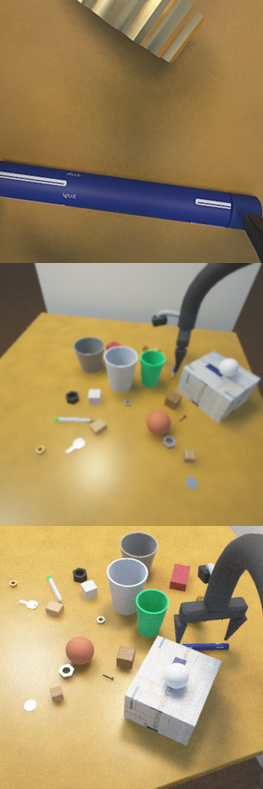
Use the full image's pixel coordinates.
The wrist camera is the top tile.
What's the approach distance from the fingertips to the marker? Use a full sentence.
Counting only the direction the gripper points, the marker is ahead of the jaw tips by 10 millimeters.

